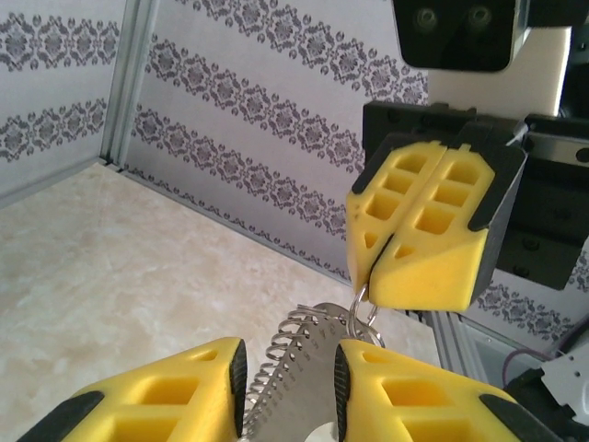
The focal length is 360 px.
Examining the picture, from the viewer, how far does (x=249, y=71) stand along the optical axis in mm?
632

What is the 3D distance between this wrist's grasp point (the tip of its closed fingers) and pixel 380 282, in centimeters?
3.9

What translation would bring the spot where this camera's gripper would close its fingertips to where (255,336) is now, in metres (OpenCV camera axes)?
(-0.046, 0.120, 0.403)

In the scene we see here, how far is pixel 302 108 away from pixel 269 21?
14.8cm

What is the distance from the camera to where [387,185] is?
14.0 cm

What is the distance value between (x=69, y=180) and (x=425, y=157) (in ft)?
2.036

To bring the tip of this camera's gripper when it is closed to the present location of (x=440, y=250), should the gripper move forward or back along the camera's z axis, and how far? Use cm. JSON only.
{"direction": "forward", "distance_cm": 1.9}

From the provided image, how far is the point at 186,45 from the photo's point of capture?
2.078ft

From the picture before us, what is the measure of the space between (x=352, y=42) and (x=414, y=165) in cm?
51.7

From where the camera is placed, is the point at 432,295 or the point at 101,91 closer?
the point at 432,295

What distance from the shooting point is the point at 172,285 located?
50.7cm

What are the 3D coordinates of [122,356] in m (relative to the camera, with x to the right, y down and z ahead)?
(-0.182, 0.146, 0.396)

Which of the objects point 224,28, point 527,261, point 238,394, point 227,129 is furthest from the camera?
point 227,129

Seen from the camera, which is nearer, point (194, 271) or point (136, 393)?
point (136, 393)

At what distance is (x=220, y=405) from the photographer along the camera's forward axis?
0.217ft

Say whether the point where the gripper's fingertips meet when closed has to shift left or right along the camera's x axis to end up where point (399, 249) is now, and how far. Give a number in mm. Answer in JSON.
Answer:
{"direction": "right", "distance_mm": 36}

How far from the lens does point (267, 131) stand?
2.214 ft

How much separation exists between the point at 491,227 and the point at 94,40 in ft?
2.138

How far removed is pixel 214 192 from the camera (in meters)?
0.755

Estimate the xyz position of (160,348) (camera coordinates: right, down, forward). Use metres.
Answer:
(-0.150, 0.146, 0.423)

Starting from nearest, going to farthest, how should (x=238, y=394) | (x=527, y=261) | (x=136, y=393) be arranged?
(x=136, y=393)
(x=238, y=394)
(x=527, y=261)

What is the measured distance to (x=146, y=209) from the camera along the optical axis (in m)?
0.620

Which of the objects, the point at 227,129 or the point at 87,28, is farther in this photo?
the point at 227,129

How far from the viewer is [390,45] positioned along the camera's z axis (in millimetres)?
573

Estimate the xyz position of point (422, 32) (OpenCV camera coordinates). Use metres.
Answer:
(0.051, -0.073, 0.137)

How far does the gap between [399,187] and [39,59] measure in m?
0.559

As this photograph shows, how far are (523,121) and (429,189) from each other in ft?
0.164
